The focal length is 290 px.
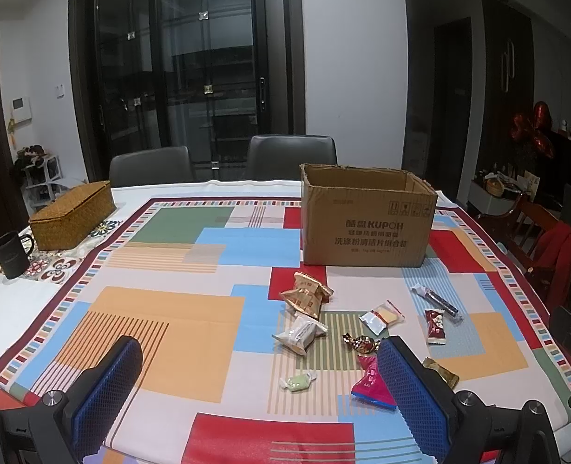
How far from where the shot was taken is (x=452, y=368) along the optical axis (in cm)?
30.8

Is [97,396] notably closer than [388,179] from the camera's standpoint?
Yes

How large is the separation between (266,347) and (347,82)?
4.899 feet

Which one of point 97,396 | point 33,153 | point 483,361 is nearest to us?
point 97,396

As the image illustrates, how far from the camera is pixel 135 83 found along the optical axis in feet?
5.103

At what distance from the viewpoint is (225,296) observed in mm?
441

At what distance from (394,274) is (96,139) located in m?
2.148

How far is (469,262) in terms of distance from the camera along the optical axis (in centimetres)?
52.8

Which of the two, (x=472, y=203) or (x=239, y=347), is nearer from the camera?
(x=239, y=347)

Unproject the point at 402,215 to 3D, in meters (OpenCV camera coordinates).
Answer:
(0.198, -0.031, 0.456)

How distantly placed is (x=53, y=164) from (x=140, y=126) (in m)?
0.790

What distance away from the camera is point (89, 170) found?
1.723 meters

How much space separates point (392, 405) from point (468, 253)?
17.66 inches

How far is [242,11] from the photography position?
1310mm

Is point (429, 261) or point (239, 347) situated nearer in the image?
point (239, 347)

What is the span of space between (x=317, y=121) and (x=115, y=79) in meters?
1.415

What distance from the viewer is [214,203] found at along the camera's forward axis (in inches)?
31.06

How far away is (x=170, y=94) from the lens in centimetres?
158.2

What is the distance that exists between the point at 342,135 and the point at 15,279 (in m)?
1.618

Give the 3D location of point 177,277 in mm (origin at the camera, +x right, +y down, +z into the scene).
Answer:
(-192, 81, 481)

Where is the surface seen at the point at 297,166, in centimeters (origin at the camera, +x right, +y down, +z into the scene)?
(5.2, -27.0, 116.9)

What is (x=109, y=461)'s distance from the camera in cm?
18.4

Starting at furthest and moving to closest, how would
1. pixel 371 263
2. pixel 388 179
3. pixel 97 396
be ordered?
1. pixel 388 179
2. pixel 371 263
3. pixel 97 396
